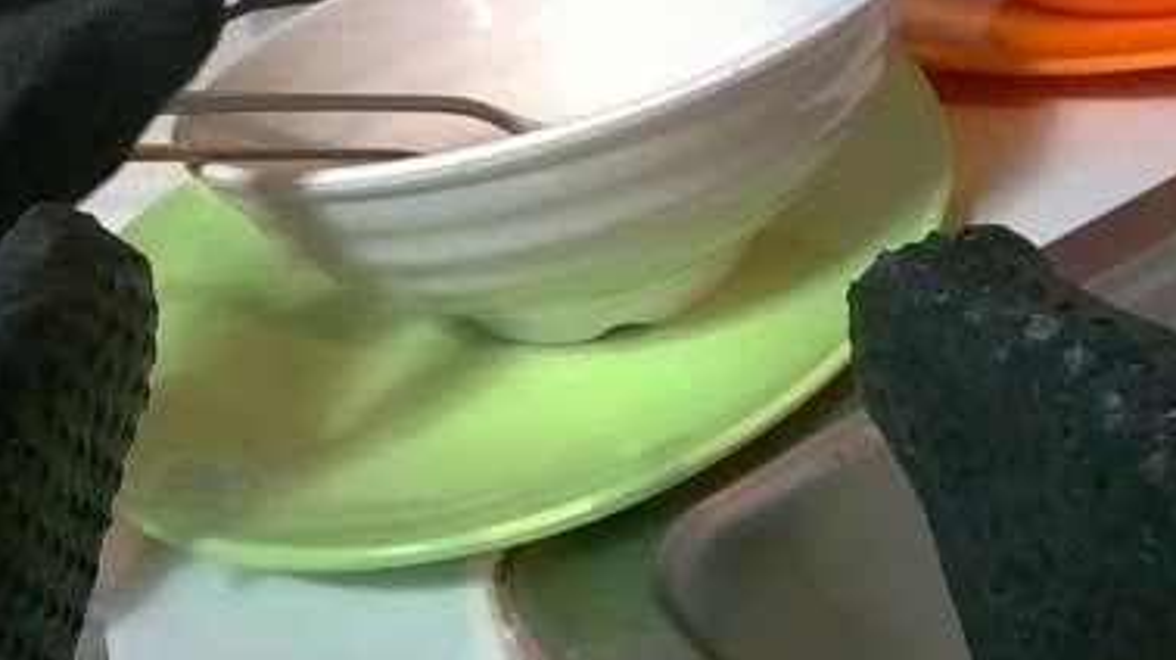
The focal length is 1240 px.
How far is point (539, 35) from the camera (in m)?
0.325
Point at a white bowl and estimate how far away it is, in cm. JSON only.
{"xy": [695, 32], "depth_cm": 30.3}
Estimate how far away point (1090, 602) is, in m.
0.070
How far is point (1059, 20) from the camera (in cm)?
31.5
